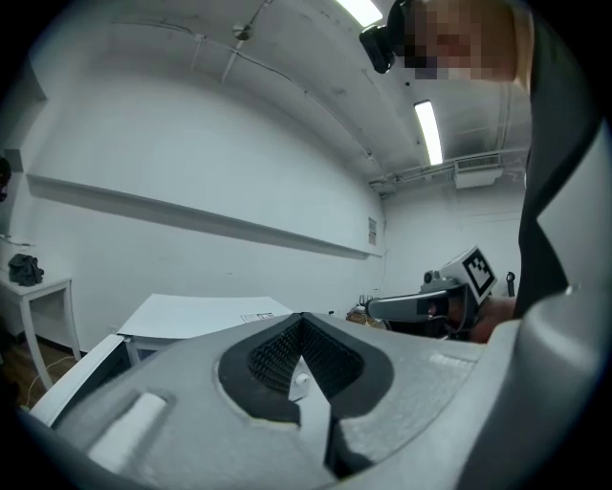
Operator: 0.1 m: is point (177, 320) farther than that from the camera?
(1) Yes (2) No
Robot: (1)
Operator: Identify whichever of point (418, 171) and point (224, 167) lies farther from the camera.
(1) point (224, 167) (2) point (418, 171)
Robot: (2)
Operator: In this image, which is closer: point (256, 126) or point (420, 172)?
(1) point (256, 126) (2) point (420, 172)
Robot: (1)
